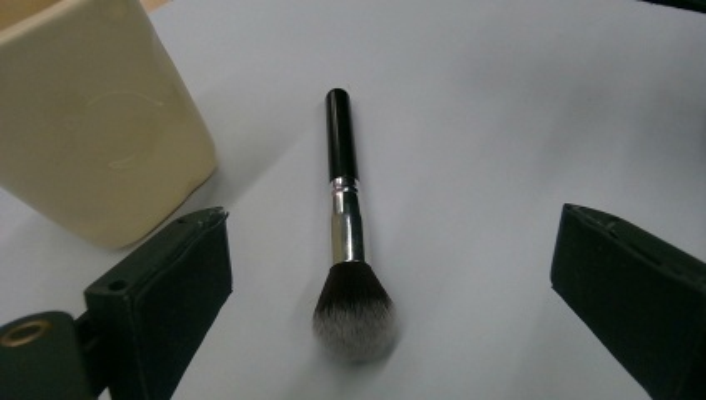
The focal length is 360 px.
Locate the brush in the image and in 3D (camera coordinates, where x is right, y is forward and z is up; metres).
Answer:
(345, 225), at (-0.004, 0.176, -0.012)

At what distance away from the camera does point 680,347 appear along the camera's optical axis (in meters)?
0.063

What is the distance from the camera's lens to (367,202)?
0.659ft

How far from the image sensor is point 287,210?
0.657 ft

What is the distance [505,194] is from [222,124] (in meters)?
0.184

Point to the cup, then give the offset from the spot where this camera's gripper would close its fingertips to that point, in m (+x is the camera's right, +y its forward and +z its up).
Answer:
(90, 125), offset (-0.111, 0.025, 0.036)

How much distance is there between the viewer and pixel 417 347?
0.156 metres

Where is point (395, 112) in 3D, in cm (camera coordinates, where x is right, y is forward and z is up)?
(2.8, 24.0, 5.8)

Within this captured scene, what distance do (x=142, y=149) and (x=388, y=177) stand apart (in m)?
0.125

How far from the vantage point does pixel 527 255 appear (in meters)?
0.177

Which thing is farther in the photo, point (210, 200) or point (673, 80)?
point (673, 80)

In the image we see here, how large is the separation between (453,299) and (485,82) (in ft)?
0.527

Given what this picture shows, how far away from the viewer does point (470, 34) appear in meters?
0.286

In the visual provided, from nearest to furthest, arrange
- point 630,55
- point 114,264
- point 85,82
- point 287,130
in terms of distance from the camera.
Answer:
point 85,82
point 114,264
point 287,130
point 630,55

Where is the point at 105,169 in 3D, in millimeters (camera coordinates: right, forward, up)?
(-105, 152, 13)

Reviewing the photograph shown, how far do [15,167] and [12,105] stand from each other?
0.083ft

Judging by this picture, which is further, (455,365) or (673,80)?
(673,80)

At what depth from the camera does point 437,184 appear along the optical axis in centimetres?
20.5

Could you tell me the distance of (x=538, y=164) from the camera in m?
0.209
